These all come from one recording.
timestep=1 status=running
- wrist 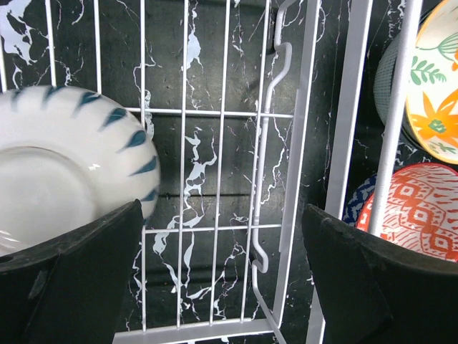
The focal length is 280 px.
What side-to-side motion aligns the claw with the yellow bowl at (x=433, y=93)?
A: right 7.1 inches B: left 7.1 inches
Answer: A: right 7.1 inches
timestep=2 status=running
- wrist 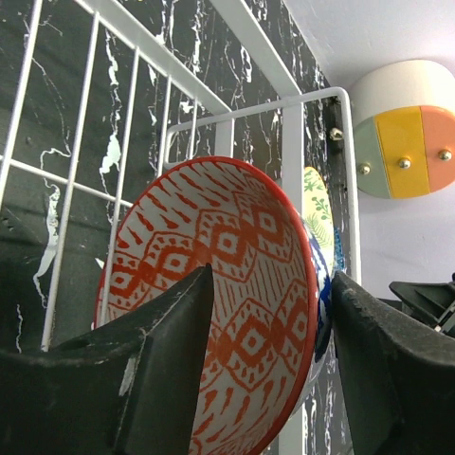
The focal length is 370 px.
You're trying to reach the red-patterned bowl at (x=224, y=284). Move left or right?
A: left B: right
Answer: A: left
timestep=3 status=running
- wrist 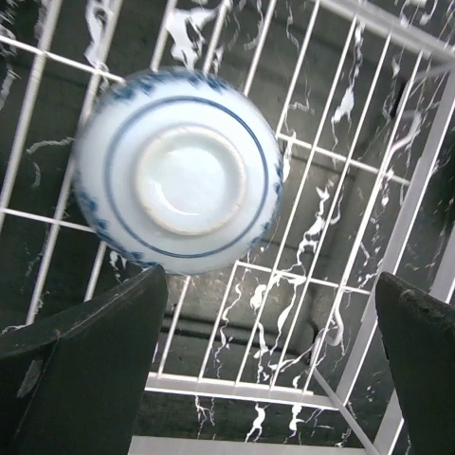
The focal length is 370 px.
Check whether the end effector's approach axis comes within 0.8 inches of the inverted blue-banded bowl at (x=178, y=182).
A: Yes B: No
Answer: B: No
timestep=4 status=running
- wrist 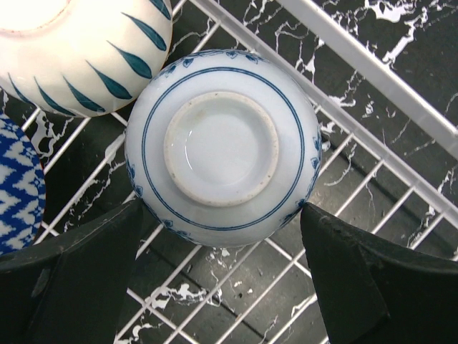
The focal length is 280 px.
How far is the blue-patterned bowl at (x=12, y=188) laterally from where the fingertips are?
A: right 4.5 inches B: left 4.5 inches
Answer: B: left 4.5 inches
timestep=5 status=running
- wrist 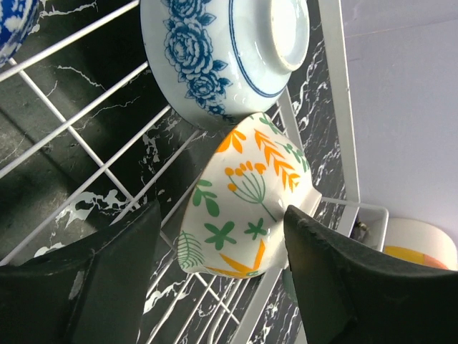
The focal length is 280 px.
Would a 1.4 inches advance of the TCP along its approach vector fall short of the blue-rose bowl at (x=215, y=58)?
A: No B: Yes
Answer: B: Yes
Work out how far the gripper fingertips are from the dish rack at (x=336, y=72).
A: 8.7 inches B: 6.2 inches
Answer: B: 6.2 inches
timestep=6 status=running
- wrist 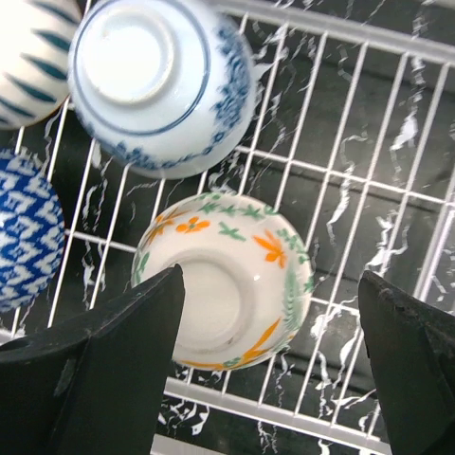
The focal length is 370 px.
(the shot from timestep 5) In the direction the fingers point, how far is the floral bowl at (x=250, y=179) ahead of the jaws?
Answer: 0.4 inches.
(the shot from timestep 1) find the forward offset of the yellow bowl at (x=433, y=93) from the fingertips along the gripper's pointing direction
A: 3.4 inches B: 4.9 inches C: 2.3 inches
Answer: B: 4.9 inches
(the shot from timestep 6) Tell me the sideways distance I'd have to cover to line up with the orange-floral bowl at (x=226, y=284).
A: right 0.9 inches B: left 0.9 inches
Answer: B: left 0.9 inches
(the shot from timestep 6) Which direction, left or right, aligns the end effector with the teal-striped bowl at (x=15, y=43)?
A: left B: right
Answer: A: left
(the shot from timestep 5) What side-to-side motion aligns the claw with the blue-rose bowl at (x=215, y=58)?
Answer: Left 0.1 inches.
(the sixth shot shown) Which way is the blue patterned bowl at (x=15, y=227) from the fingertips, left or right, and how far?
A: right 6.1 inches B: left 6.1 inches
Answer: B: left 6.1 inches
